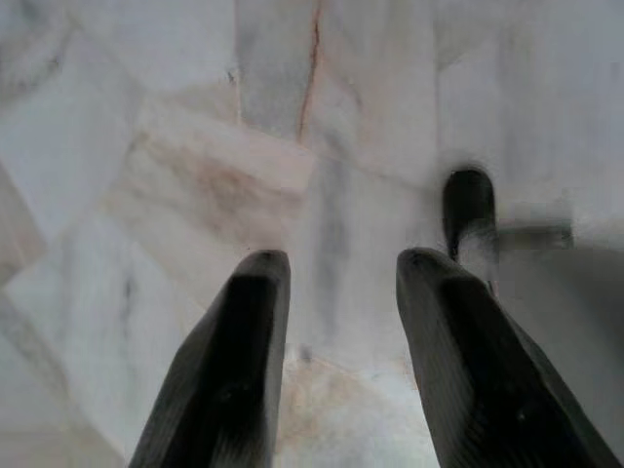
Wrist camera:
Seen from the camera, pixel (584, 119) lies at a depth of 57.0 centimetres.
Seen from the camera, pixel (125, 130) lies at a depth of 72.7 centimetres.
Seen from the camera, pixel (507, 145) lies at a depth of 59.1 centimetres.
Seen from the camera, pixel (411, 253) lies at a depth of 13.0 centimetres.
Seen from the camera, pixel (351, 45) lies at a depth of 62.8 centimetres.
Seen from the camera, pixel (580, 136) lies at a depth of 57.3 centimetres.
